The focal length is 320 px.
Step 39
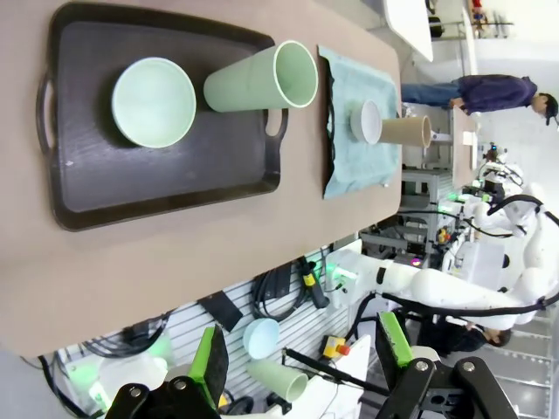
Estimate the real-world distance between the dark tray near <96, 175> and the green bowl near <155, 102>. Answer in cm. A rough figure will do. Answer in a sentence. The distance from the dark tray near <96, 175> to the green bowl near <155, 102> is 13 cm.
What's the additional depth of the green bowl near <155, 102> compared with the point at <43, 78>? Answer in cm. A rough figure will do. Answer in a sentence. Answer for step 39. The camera's distance to the green bowl near <155, 102> is greater than its distance to the point at <43, 78> by 12 cm.
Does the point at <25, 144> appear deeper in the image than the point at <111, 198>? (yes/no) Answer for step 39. no
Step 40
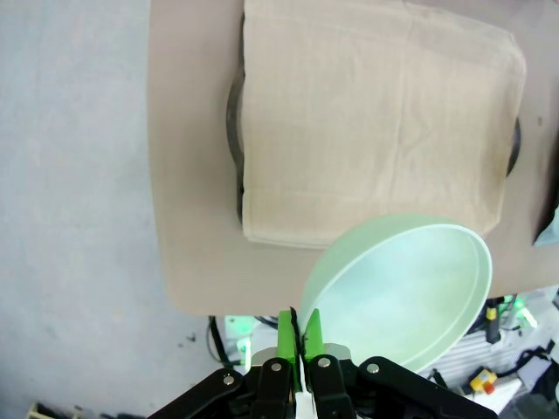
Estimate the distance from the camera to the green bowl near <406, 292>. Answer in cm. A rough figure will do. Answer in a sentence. The depth at the green bowl near <406, 292> is 17 cm.
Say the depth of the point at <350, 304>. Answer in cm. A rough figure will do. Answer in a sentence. Looking through the camera, the point at <350, 304> is about 17 cm away.
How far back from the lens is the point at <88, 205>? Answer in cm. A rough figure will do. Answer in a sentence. From the viewpoint of this photo, the point at <88, 205> is 115 cm away.
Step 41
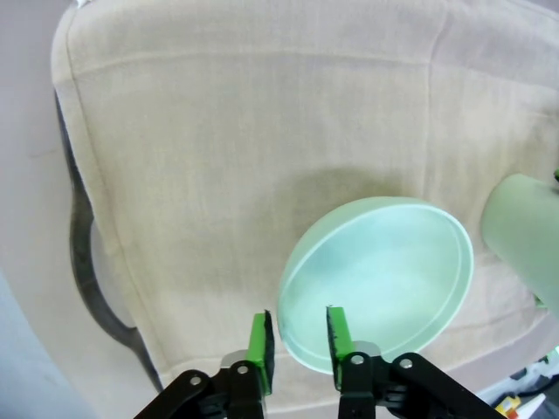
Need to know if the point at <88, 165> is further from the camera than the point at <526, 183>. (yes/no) no
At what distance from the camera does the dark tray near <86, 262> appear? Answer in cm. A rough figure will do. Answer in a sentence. In this image, the depth of the dark tray near <86, 262> is roughly 17 cm.
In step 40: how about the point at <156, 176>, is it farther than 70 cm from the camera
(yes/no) no
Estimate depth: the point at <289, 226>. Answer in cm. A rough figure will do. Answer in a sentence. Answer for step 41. The distance from the camera to the point at <289, 226> comes out to 18 cm.
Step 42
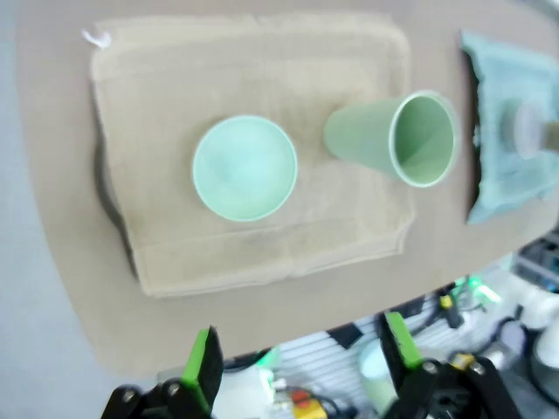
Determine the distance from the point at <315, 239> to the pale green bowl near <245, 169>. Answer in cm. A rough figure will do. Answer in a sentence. Measured point to point, the point at <315, 239> and the pale green bowl near <245, 169> are 16 cm apart.
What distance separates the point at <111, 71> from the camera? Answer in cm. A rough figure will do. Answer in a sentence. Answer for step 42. From where the picture was taken, the point at <111, 71> is about 30 cm away.
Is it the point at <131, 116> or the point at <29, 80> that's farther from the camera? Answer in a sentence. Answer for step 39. Comparing the point at <131, 116> with the point at <29, 80>, the object at greater depth is the point at <131, 116>.
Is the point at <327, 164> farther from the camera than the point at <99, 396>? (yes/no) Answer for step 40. no
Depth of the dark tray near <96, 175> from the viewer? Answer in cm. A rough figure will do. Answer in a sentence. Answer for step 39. The dark tray near <96, 175> has a depth from the camera of 37 cm.
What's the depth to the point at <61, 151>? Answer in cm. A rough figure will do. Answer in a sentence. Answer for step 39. The point at <61, 151> lies at roughly 33 cm from the camera.
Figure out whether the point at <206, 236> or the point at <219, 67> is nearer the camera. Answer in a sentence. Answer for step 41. Comparing how far the point at <219, 67> and the point at <206, 236> are from the camera, the nearer is the point at <219, 67>.
